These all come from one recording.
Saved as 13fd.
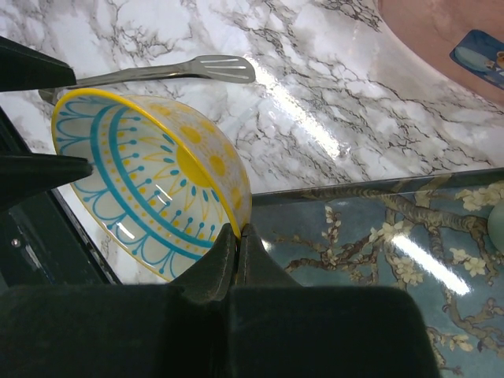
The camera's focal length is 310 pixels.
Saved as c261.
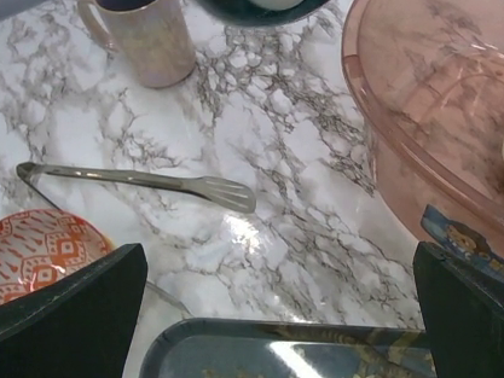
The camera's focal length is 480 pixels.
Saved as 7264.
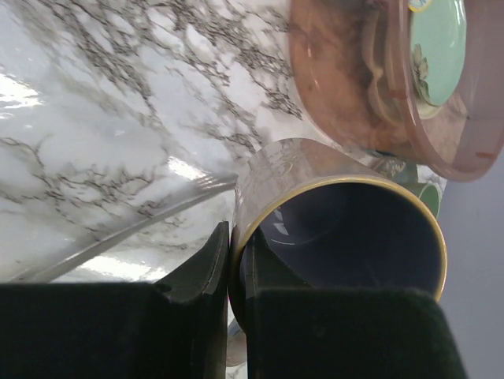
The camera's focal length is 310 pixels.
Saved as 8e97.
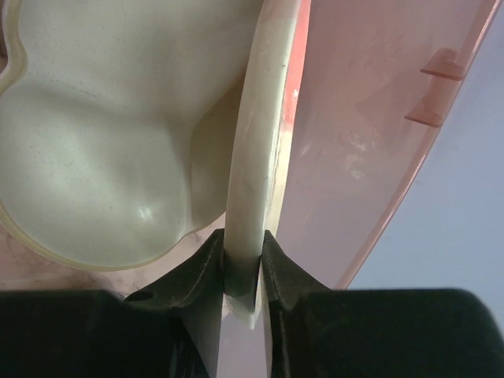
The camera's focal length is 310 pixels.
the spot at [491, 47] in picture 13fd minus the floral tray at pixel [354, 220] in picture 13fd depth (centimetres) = -10
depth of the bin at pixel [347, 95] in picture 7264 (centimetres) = 41
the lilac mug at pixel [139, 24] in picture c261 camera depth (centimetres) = 52
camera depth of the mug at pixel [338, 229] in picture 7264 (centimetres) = 20
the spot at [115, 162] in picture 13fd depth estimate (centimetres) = 19
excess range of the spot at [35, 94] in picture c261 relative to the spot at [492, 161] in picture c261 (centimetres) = 16
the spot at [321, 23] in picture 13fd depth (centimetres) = 30
